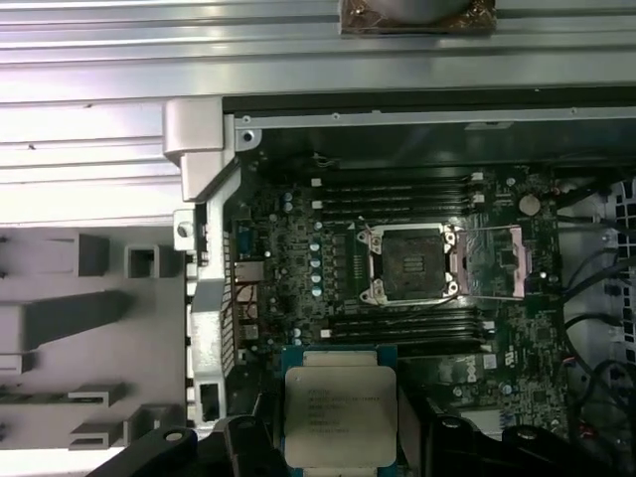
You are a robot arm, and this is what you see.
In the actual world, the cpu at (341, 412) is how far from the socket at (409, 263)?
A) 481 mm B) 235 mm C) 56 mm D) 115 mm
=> B
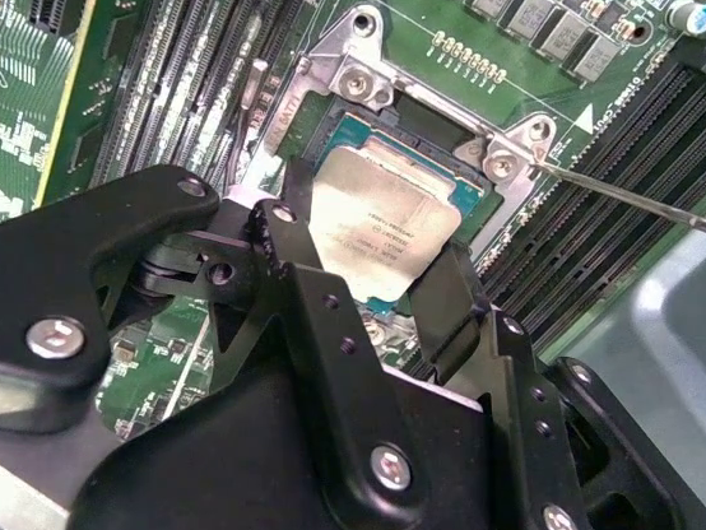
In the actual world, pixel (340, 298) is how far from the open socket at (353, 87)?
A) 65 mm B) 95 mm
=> A
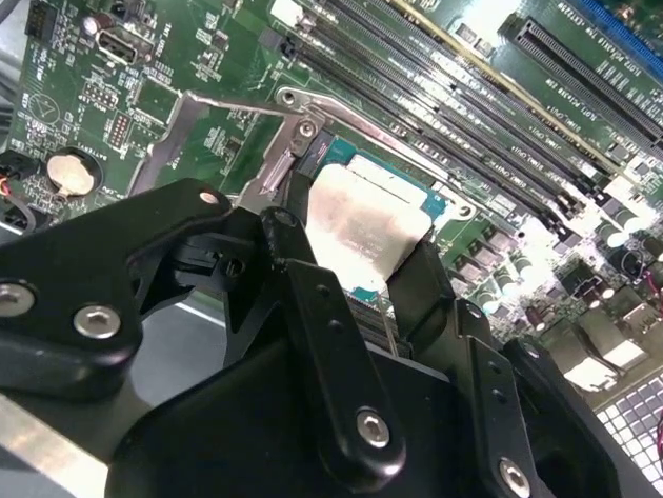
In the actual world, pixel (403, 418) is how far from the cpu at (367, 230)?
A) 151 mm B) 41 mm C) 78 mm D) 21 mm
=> C
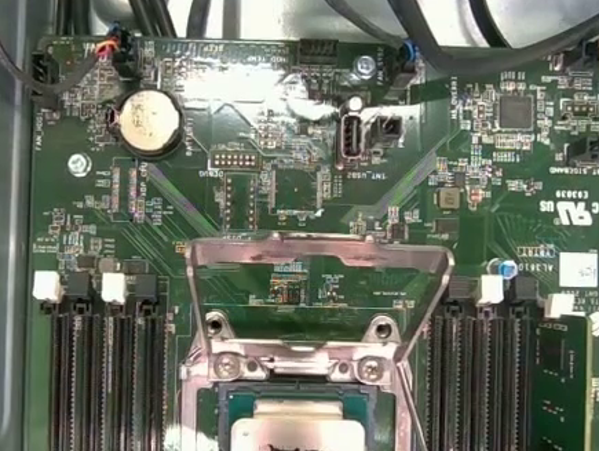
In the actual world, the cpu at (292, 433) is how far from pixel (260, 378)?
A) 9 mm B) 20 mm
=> B
